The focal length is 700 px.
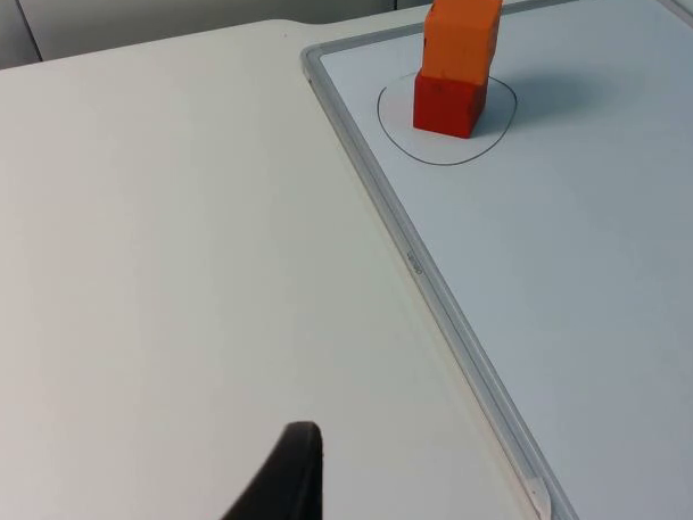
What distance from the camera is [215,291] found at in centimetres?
50.1

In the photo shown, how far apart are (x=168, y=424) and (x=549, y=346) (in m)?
0.247

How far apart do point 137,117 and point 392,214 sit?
262mm

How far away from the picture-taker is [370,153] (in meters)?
0.593

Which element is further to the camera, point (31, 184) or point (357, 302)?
point (31, 184)

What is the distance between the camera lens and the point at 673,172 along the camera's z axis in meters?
0.559

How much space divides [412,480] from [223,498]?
10.9cm

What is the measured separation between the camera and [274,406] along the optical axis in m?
0.438

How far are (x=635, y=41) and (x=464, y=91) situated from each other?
24.2cm

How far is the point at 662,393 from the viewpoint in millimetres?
431

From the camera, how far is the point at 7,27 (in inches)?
28.72

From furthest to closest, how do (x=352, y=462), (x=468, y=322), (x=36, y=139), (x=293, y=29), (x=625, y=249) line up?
(x=293, y=29)
(x=36, y=139)
(x=625, y=249)
(x=468, y=322)
(x=352, y=462)

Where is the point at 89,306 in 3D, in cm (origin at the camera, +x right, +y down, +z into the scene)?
(-18.1, 3.3, 49.7)

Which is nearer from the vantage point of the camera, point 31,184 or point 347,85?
point 31,184

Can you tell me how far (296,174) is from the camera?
582 millimetres

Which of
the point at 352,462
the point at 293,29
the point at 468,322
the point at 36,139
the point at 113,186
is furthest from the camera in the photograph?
the point at 293,29

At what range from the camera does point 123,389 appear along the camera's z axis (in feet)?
1.481

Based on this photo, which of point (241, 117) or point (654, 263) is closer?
point (654, 263)

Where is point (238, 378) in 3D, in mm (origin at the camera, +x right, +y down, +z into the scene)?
(-70, 77, 453)

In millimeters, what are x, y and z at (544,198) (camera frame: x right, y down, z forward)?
(155, -48, 546)

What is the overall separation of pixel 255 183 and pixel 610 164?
0.290 metres

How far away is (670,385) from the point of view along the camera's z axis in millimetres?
434

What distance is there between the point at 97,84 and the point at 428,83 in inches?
12.79
